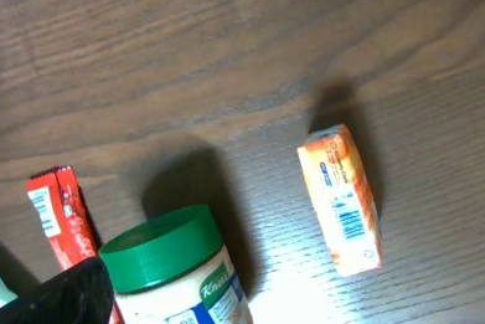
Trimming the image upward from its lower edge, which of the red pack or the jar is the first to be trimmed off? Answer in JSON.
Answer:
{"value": "the jar"}
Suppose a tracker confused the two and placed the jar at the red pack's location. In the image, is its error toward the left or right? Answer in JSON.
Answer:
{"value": "left"}
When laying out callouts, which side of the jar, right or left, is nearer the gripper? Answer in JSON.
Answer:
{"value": "right"}
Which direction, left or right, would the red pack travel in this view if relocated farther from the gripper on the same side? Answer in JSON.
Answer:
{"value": "left"}
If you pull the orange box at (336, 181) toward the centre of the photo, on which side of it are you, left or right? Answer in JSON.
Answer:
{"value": "left"}
